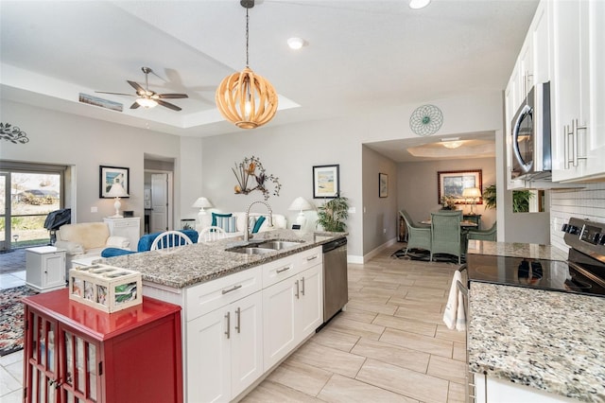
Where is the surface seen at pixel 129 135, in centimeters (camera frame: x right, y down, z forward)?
(-376, -142, 632)

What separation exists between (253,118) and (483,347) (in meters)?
2.19

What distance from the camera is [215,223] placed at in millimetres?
6523

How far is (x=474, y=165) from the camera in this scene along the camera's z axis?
7922 millimetres

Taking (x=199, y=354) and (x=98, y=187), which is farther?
(x=98, y=187)

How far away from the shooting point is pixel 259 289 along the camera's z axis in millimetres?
1930

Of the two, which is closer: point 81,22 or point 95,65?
point 81,22

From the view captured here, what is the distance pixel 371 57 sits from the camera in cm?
329

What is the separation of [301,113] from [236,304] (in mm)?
4427

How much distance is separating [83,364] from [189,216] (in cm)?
663

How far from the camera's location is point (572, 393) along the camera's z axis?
1.99ft

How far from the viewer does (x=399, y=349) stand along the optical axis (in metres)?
2.45

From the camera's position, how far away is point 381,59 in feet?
10.9

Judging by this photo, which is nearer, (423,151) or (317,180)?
(317,180)

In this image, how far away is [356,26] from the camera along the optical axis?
2.69 meters

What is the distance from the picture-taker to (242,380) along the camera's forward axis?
70.0 inches

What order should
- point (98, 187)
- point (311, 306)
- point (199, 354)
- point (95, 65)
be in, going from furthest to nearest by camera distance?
point (98, 187), point (95, 65), point (311, 306), point (199, 354)

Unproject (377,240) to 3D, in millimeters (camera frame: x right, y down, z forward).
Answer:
(1690, 882, 6551)

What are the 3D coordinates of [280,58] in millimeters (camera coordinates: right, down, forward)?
(-252, -1625, 3305)

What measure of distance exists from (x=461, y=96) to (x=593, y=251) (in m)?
3.92

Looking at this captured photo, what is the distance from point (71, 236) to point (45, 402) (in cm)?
414

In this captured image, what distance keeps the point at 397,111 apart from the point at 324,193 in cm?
204

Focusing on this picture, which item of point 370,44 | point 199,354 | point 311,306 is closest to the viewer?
point 199,354
